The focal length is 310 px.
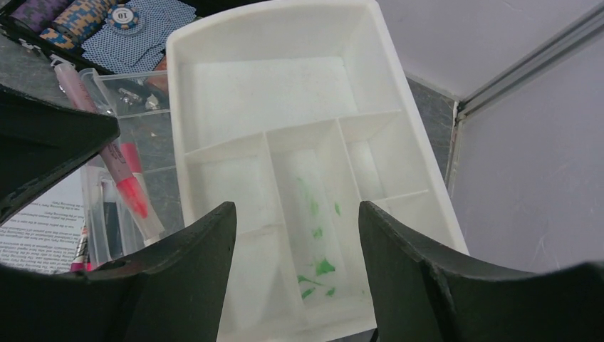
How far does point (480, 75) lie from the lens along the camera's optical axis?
562 millimetres

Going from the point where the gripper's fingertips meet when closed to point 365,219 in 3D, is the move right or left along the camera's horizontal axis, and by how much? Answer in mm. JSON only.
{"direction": "right", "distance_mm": 30}

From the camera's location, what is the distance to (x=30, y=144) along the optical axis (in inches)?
5.75

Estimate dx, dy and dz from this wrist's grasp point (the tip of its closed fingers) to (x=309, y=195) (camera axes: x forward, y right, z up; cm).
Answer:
(9.8, 0.9, -0.2)

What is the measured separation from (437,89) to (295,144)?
0.490 metres

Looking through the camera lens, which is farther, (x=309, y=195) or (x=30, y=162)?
(x=309, y=195)

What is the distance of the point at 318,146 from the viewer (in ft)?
0.825

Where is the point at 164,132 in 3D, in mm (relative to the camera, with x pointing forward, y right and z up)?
(442, -195, 57)

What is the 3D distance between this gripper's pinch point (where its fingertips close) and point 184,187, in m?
0.096

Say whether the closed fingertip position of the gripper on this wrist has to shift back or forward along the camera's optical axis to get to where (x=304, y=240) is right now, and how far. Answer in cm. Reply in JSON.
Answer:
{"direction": "forward", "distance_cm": 8.6}

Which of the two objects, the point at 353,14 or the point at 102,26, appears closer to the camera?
the point at 353,14

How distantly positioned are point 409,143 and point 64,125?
215mm

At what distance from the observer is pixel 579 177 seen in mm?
363

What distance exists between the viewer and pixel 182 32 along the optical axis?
0.756 feet

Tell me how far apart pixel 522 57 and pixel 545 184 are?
9.13 inches

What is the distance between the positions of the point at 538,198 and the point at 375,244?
408 millimetres

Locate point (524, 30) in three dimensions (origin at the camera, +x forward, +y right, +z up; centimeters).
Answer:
(46.4, 34.1, 21.6)

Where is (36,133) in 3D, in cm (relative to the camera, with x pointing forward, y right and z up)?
(15.0, -13.0, 1.9)

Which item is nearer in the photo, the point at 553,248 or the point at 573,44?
the point at 553,248

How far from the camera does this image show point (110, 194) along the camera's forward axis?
0.395m

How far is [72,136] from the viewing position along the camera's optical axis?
0.164m

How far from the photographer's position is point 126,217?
0.393 meters

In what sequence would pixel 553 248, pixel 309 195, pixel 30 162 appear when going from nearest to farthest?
1. pixel 30 162
2. pixel 309 195
3. pixel 553 248

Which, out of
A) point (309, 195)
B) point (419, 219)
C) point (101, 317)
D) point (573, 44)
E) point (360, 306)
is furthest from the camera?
point (573, 44)

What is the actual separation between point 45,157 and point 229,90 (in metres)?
0.142

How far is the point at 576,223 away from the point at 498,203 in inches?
4.74

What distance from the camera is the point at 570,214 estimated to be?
0.356 m
